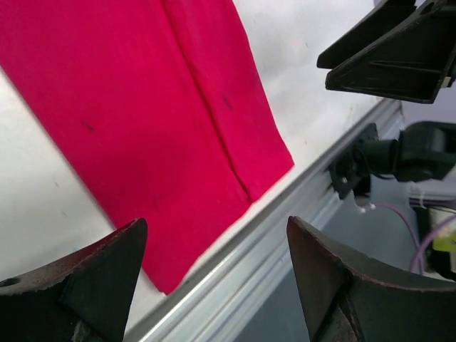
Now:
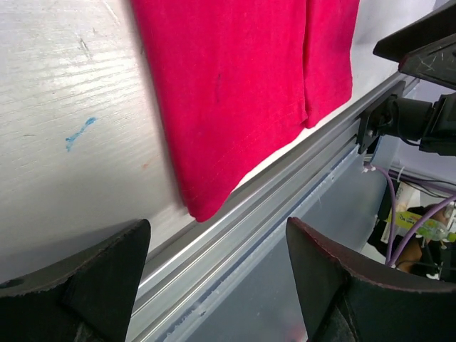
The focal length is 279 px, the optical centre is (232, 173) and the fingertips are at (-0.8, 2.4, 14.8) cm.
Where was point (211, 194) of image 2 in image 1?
[171, 274]
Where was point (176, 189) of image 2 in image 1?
[145, 275]
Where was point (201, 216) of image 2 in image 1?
[166, 291]
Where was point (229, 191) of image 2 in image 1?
[188, 268]
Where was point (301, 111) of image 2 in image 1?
[237, 194]
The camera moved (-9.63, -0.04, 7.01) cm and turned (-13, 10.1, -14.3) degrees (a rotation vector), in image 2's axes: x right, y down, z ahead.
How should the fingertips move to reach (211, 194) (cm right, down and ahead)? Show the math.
In image 1: (171, 274)
Lens distortion: small
Without the rotation = (171, 274) rotated by (13, -10.1, 14.3) degrees = (105, 187)
Disparity in x = 105 - 211 = -106 px
Pixels from centre = 105 - 232 = -127 px
Depth = (focal length · move right - pixels from centre · move ahead) / disparity = (279 · (-9.63) - (-127) · 7.01) / (-106) = (-2686.77 - (-890.27)) / (-106) = -1796.5 / (-106) = 16.9 cm
Right of the camera = (x - centre x) · depth / focal length = (211 - 232) · 16.9 / 279 = -1.3 cm
Down from the camera = (y - centre y) · depth / focal length = (194 - 173) · 16.9 / 279 = 1.3 cm
From the fingertips = (right, down, depth) - fingertips = (-1.3, 1.3, 16.9) - (-0.8, 2.4, 14.8) = (-0.5, -1.1, 2.1) cm
Is that point where the fingertips would close? no
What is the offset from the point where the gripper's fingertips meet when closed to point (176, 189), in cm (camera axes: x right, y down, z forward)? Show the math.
In image 1: (145, 275)
Lens distortion: small
Without the rotation = (145, 275) rotated by (13, -10.1, 14.3) degrees = (77, 182)
Disparity in x = 77 - 176 = -99 px
Pixels from centre = 77 - 232 = -155 px
Depth = (focal length · move right - pixels from centre · move ahead) / disparity = (279 · (-9.63) - (-155) · 7.01) / (-99) = (-2686.77 - (-1086.55)) / (-99) = -1600.22 / (-99) = 16.2 cm
Right of the camera = (x - centre x) · depth / focal length = (176 - 232) · 16.2 / 279 = -3.3 cm
Down from the camera = (y - centre y) · depth / focal length = (189 - 173) · 16.2 / 279 = 0.9 cm
From the fingertips = (right, down, depth) - fingertips = (-3.3, 0.9, 16.2) - (-0.8, 2.4, 14.8) = (-2.5, -1.5, 1.4) cm
Is that point where the fingertips would close? no
